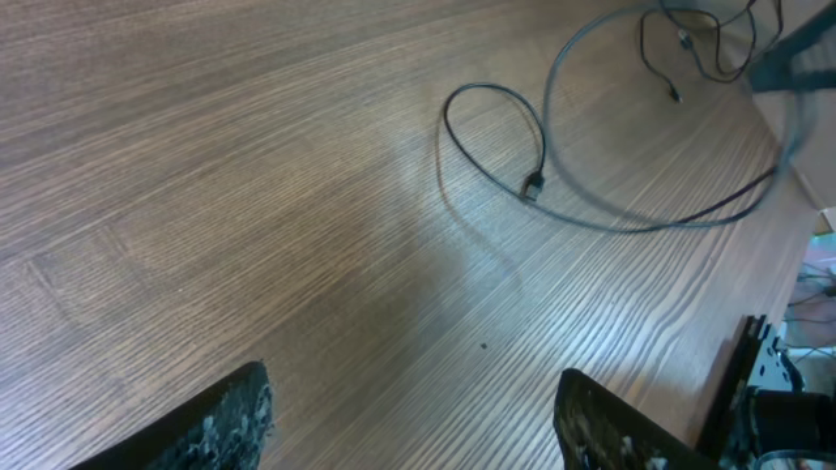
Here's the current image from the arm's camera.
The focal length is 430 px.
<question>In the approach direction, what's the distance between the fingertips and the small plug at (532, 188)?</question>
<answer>Roughly 31.8 cm ahead of the tips.</answer>
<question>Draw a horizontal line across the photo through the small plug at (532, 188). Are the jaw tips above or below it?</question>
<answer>The jaw tips appear below the small plug at (532, 188) in the photo.</answer>
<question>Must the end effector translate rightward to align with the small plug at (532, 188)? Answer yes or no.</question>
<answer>yes</answer>
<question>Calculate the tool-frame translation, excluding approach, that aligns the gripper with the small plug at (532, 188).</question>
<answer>Move the gripper 11.0 cm right and 6.7 cm down.</answer>
